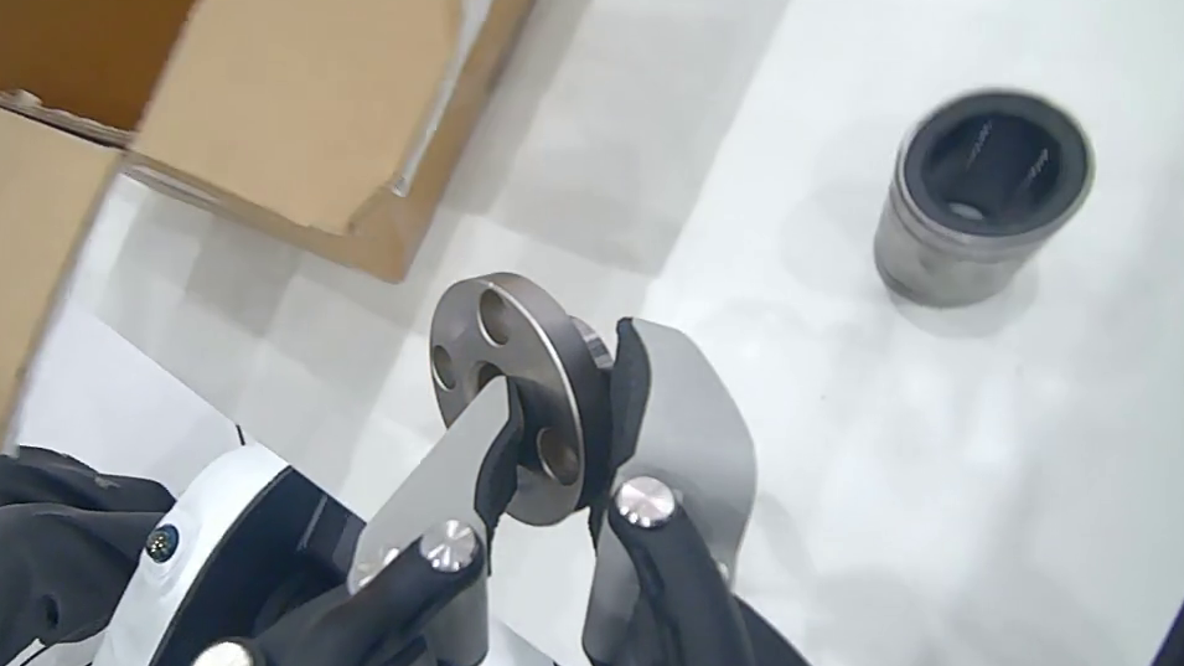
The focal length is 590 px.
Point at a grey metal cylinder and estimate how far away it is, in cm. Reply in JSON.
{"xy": [988, 177], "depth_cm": 18.6}
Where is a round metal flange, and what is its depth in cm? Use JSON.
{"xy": [492, 328], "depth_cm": 12.8}
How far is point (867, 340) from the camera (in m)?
0.236
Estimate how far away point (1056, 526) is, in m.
0.200
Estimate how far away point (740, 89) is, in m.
0.275
